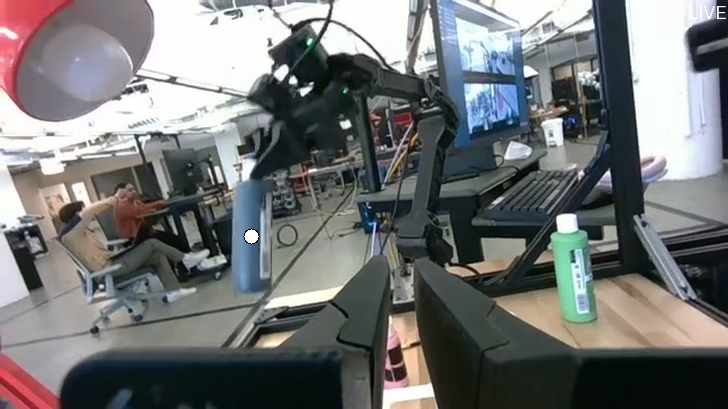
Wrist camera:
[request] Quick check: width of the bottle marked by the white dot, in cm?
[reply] I'd estimate 4.5 cm.
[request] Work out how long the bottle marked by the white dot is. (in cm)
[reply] Roughly 13.5 cm.
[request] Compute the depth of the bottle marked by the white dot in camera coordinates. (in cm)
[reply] Maybe 43.7 cm.
